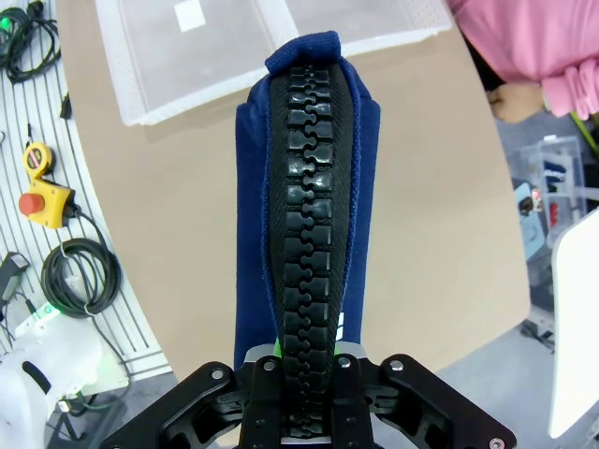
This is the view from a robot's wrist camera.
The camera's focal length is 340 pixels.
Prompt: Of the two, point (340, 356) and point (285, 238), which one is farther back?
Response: point (340, 356)

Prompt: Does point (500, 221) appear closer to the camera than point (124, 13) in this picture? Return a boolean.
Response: false

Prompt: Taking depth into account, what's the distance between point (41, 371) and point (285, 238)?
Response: approximately 53.2 cm

